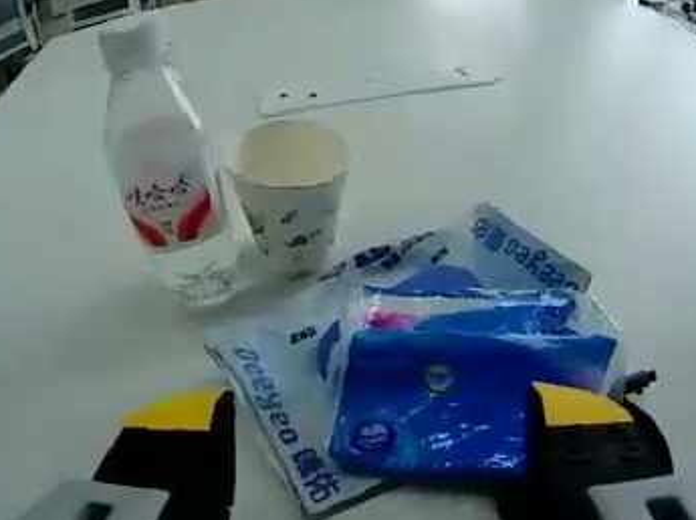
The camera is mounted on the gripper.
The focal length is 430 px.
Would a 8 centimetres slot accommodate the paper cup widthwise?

Yes.

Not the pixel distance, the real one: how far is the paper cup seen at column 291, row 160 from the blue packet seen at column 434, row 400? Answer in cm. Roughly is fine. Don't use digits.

Sixteen centimetres.

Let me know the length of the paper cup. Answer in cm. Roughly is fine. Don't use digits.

Nine centimetres.

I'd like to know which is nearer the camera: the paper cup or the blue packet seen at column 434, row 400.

The blue packet.

